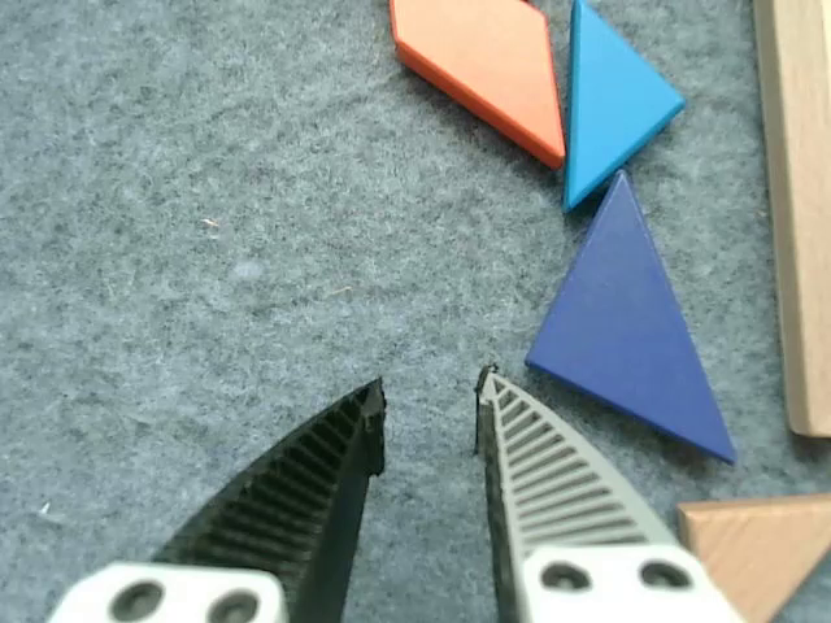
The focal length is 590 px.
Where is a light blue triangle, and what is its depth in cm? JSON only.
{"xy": [621, 103], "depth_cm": 12.9}
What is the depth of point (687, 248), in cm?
13.4
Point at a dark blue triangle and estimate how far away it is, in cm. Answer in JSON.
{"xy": [613, 338], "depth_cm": 12.4}
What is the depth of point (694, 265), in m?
0.134
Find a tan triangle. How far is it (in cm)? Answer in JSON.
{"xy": [757, 545], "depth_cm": 11.7}
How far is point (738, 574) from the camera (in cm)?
11.7
